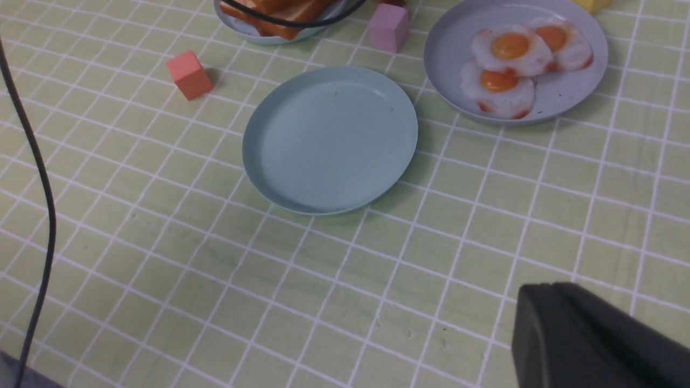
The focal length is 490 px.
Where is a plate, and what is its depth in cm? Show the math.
Location: (329, 141)
Opposite edges: (242, 147), (417, 134)
Apparent size = sqrt((417 - 242)^2 + (147 - 134)^2) = 175 px
Actual size: about 18.6 cm
Distance from the camera = focal length * actual size / apparent size = 490 * 18.6 / 175 = 52.1 cm
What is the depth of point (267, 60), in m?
0.601
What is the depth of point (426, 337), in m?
0.415
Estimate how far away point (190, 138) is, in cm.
56.3
